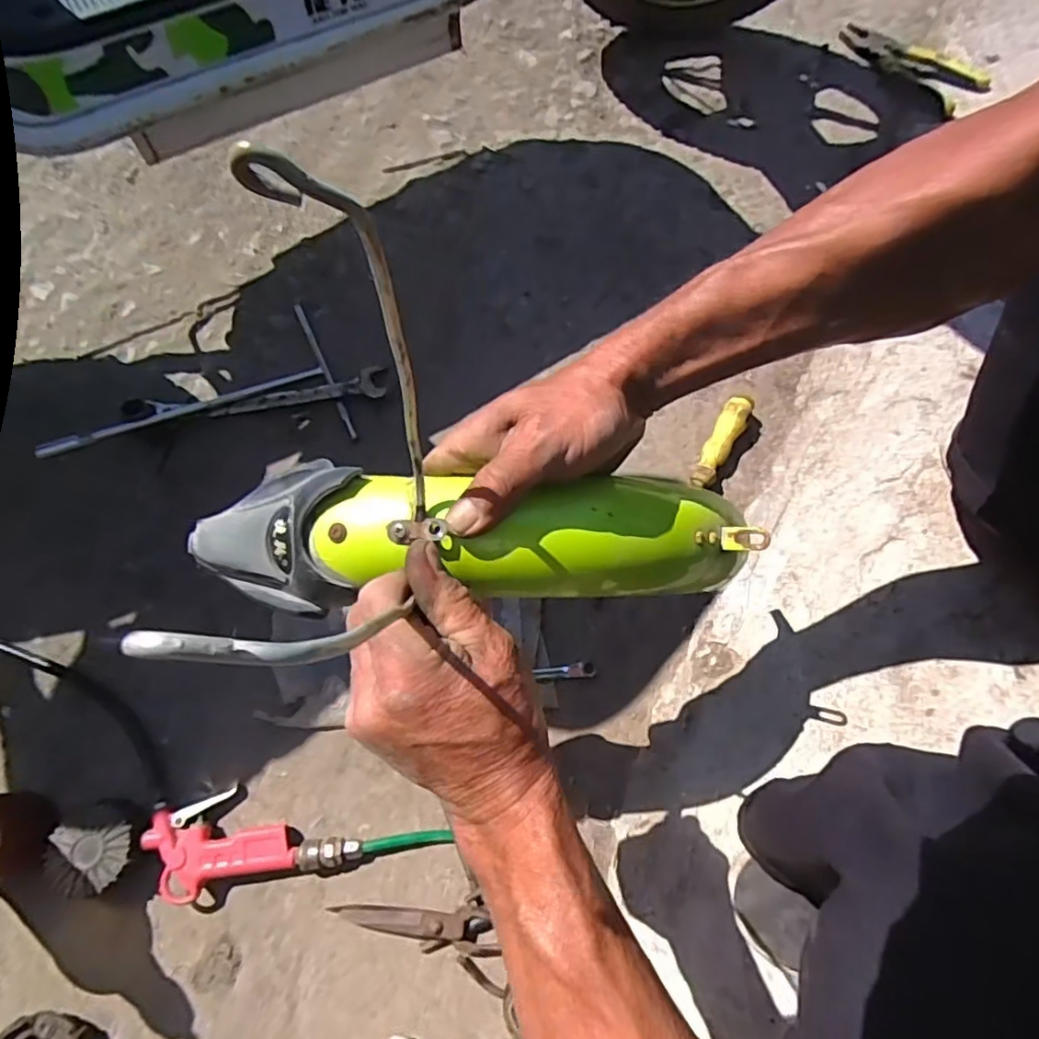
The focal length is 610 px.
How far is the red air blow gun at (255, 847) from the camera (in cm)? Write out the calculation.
Edges: (158, 889), (360, 842)
Physical size across the view ≈ 18.0 cm
Size in the image = √((360 - 158)² + (889 - 842)²) = 207 px
Depth = focal length · physical size / size in the image = 610 · 18.0 / 207 = 53.0 cm
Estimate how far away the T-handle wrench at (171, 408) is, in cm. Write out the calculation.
Edges: (36, 457), (303, 309)
Physical size across the view ≈ 32.2 cm
Size in the image = √((303 - 36)² + (457 - 309)²) = 305 px
Depth = focal length · physical size / size in the image = 610 · 32.2 / 305 = 64.4 cm
